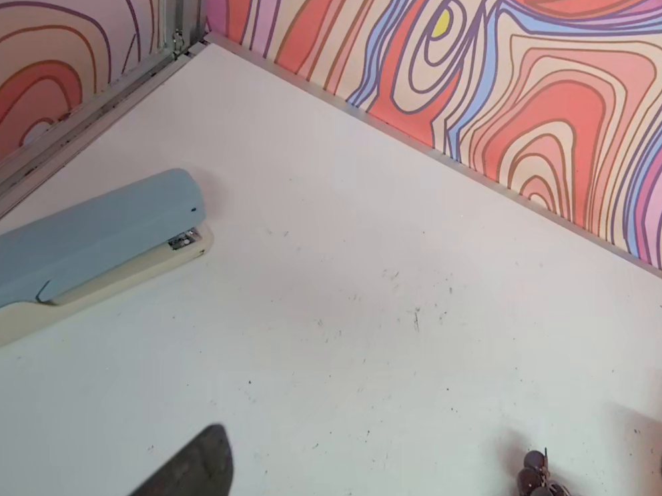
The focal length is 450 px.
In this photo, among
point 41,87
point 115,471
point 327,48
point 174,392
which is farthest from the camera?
point 327,48

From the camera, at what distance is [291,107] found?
1.700ft

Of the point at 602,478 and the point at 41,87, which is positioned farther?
the point at 41,87

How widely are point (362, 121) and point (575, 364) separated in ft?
1.145

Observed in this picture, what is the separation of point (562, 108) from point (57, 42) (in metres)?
0.499

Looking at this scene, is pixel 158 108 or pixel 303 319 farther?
pixel 158 108

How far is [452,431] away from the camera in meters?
0.363

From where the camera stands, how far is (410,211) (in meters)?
0.482

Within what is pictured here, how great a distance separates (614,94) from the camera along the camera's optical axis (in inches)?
17.30

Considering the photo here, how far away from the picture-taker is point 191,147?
1.491 ft

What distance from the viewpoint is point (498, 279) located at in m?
0.460

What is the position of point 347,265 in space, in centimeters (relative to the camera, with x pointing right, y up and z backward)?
(1.9, -1.4, -42.5)

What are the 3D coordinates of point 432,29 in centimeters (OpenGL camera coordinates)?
(11.3, 23.0, -47.1)

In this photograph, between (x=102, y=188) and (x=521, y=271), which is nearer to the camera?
(x=102, y=188)

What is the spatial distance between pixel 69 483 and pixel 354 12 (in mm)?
445

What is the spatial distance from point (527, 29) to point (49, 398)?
1.603 feet

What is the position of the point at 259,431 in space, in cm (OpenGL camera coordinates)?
(-4.3, -11.4, -33.7)

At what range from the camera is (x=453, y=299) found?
43.1cm

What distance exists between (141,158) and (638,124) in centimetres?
52.1

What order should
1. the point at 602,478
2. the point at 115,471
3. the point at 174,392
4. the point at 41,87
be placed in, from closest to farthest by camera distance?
the point at 115,471
the point at 174,392
the point at 602,478
the point at 41,87

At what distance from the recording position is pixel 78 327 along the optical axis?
34.9 cm

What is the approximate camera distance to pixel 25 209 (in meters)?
0.393

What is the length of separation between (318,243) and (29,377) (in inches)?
8.15
